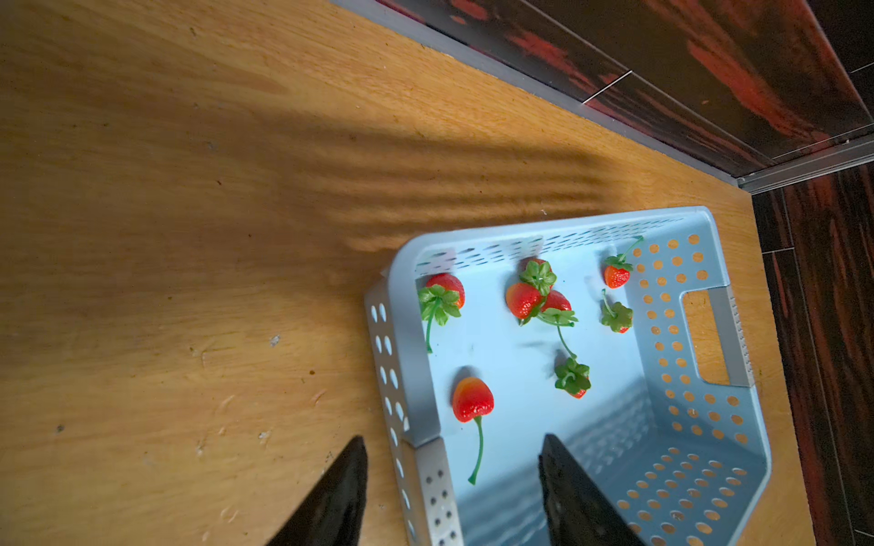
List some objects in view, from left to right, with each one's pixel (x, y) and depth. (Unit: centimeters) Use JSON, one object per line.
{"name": "red strawberry", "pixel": [449, 282], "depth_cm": 19.7}
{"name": "red strawberry", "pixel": [472, 399], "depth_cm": 19.5}
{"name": "red strawberry", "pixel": [521, 298], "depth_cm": 23.2}
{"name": "red strawberry", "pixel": [555, 299], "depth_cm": 24.2}
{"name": "red strawberry", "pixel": [616, 316], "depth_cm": 29.5}
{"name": "red strawberry", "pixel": [617, 271], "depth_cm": 30.0}
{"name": "light blue plastic basket", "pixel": [684, 458], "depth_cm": 27.3}

